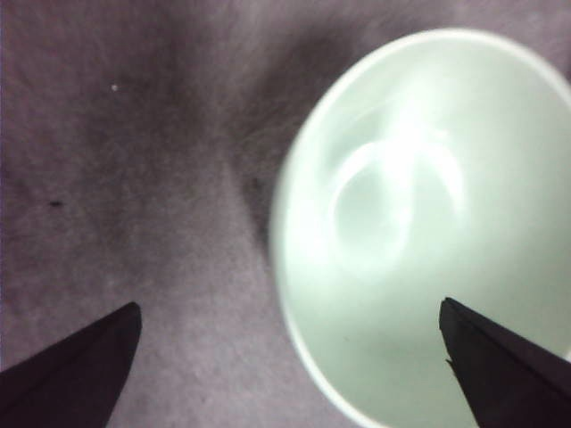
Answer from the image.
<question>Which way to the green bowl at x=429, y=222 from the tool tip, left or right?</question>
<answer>right</answer>
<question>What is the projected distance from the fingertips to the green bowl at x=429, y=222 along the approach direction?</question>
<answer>around 7.1cm</answer>
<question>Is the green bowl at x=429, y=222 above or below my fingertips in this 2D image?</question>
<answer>above</answer>
